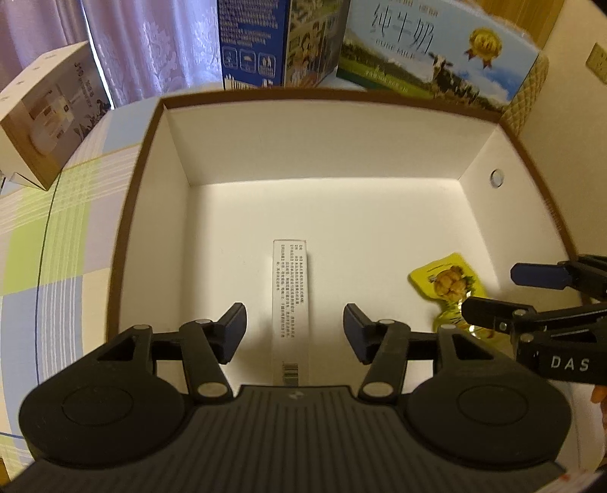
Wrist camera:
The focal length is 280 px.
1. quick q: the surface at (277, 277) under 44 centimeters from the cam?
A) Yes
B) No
A
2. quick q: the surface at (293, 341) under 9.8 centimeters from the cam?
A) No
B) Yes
A
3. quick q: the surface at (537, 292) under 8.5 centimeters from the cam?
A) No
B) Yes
A
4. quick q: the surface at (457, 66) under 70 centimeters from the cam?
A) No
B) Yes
B
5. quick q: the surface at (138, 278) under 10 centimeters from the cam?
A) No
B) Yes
A
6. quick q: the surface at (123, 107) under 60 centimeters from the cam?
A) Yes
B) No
A
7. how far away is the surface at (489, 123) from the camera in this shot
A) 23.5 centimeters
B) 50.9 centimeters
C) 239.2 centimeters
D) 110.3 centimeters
A
